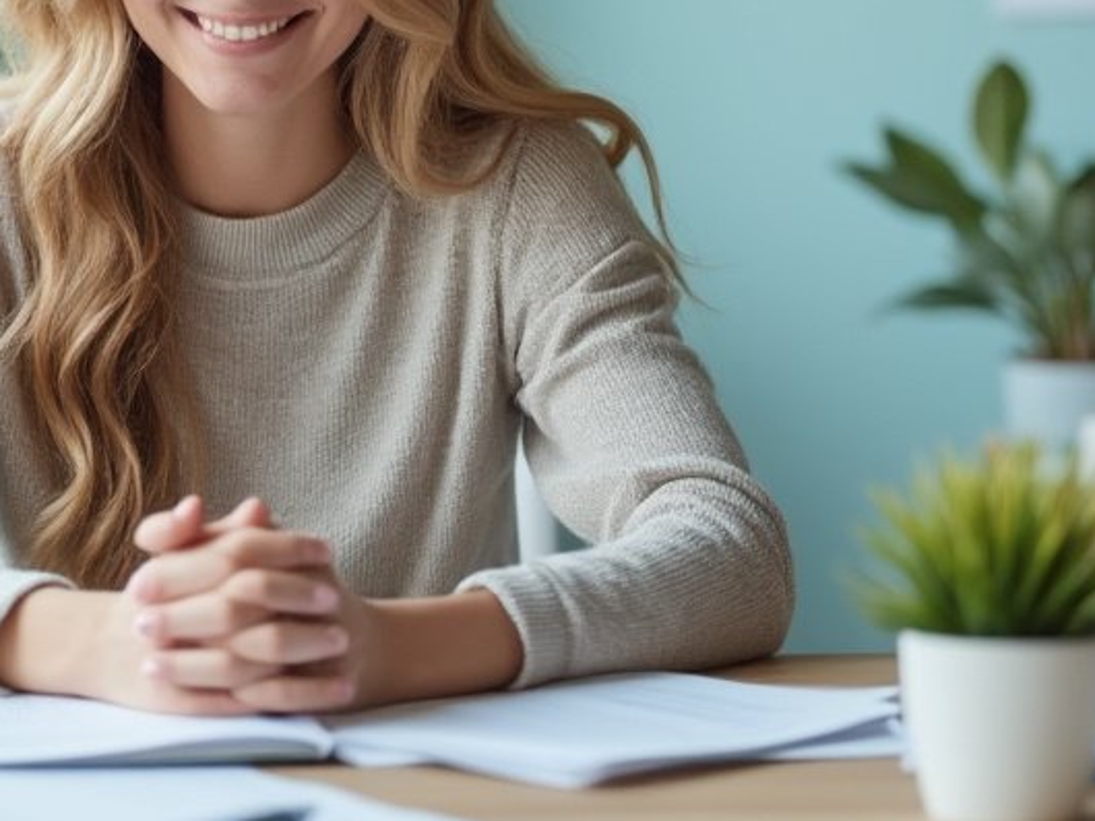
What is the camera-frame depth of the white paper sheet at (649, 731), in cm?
135.9
